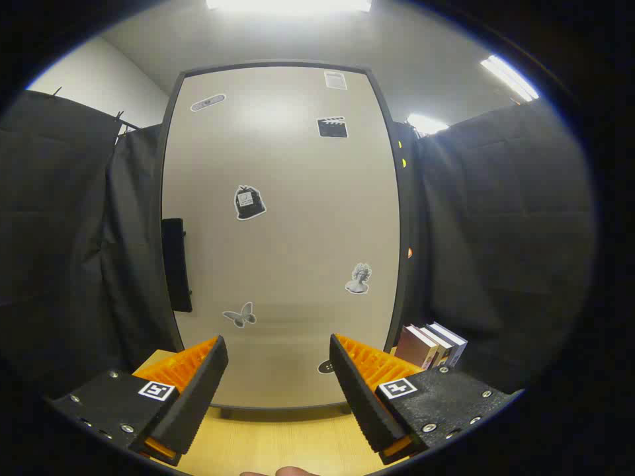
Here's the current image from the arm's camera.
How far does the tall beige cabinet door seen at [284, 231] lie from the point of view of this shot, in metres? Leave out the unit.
0.285

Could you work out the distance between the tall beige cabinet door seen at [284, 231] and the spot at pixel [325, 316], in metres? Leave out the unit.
0.155

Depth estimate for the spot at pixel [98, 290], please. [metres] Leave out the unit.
0.666

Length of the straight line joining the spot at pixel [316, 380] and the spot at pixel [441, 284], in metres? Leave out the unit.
0.893

